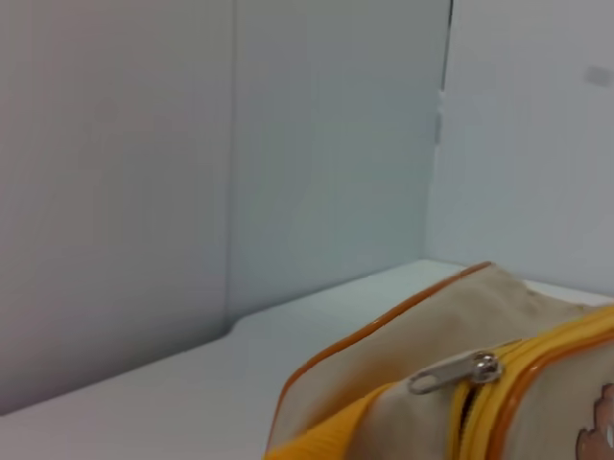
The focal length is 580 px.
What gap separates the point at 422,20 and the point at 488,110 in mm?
155

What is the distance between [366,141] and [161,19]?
0.326m

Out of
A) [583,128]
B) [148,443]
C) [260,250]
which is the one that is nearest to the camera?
[148,443]

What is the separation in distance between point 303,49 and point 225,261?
0.229 meters

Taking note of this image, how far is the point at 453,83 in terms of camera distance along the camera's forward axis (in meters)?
0.838

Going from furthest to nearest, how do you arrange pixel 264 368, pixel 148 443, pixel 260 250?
pixel 260 250
pixel 264 368
pixel 148 443

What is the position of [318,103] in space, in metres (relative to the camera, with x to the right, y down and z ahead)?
(0.019, -0.139, 0.624)

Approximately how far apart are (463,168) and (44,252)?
24.10 inches

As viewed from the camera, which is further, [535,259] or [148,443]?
[535,259]

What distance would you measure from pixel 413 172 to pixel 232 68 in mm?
383

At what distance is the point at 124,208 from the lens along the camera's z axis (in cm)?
45.0

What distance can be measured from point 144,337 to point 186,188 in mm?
130

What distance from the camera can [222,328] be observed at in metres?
0.561

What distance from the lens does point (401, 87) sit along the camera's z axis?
2.483 feet

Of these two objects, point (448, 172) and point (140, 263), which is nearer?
point (140, 263)

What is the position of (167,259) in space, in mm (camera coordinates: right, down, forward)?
(-112, 22, 493)

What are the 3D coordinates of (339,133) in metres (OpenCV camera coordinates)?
(0.044, -0.113, 0.664)

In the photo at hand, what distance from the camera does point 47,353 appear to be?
42.1 cm

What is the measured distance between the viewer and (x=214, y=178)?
1.709 ft

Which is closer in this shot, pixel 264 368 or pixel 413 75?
pixel 264 368

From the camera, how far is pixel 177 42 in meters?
0.465

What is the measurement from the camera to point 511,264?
2.703 ft

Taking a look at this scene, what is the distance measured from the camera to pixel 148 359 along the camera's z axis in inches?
19.47
